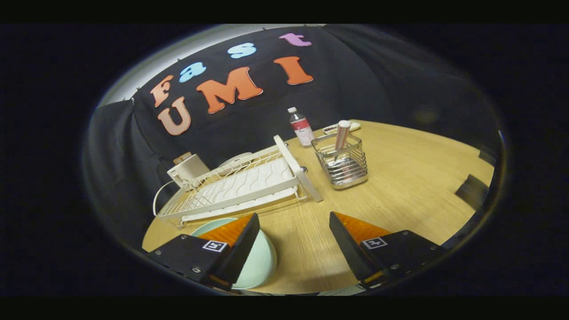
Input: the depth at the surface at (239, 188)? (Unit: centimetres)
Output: approximately 39.4 cm
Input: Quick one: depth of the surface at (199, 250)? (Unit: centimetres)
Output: approximately 6.2 cm
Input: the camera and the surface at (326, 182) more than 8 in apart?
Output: yes
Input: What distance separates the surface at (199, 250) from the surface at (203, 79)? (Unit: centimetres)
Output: approximately 94.6 cm
